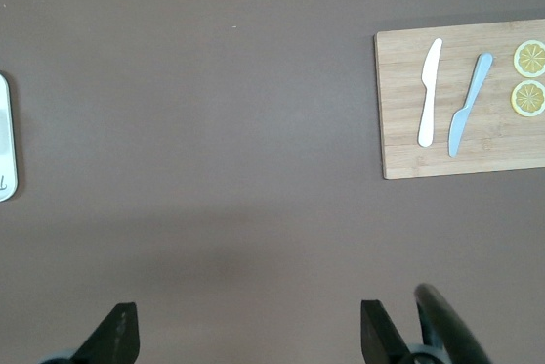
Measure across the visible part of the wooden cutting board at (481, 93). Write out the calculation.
Physical size: about 23.6 cm
Edges: (476, 25), (488, 170)
Apparent size = sqrt((488 - 476)^2 + (170 - 25)^2) = 145 px
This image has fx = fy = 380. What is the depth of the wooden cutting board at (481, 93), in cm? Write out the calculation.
Distance = focal length * physical size / apparent size = 380 * 23.6 / 145 = 61.8 cm
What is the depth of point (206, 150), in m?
0.631
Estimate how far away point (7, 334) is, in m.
0.651
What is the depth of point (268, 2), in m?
0.618
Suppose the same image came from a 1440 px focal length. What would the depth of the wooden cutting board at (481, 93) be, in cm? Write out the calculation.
Distance = focal length * physical size / apparent size = 1440 * 23.6 / 145 = 234.4 cm
